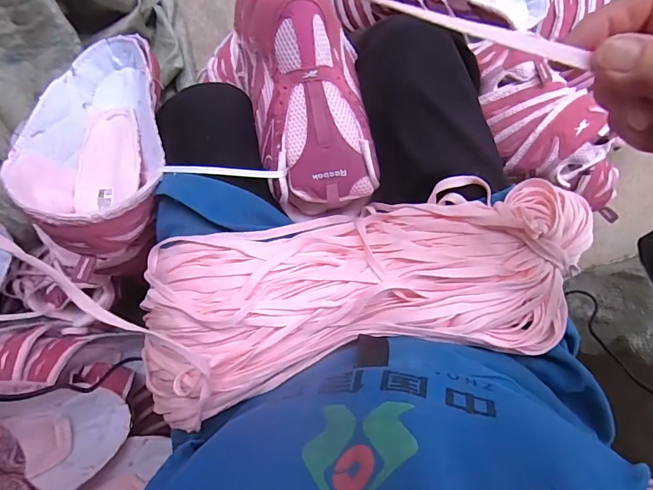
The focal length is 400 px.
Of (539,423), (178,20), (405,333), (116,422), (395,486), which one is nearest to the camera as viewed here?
(395,486)

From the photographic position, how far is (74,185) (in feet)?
1.40

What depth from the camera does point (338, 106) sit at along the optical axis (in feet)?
1.14

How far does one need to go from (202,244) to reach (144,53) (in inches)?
8.59

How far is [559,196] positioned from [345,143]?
0.583ft

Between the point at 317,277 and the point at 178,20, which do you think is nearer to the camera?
the point at 317,277

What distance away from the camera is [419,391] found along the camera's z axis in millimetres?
247

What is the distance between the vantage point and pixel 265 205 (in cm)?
36.4

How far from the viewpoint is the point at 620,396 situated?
54.4 centimetres

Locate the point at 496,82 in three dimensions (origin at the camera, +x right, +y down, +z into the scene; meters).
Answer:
(0.244, -0.233, 0.574)

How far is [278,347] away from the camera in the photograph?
32.6 cm

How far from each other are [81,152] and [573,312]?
0.65 meters

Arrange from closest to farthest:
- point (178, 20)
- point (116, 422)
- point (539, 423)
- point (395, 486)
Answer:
point (395, 486) → point (539, 423) → point (116, 422) → point (178, 20)

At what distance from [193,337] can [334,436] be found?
15.6cm

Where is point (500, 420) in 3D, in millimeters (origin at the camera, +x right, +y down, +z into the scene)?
(102, 103, 234)

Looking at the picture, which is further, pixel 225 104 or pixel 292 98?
pixel 225 104

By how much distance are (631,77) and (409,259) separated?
18.4cm

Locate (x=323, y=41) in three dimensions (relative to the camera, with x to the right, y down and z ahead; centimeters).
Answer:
(-0.2, -17.5, 34.5)

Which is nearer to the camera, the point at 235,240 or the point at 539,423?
the point at 539,423

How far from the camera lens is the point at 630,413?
21.32 inches

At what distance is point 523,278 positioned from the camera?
31.1 cm

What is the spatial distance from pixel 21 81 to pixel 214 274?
550 millimetres

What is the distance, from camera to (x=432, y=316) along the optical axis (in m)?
0.31
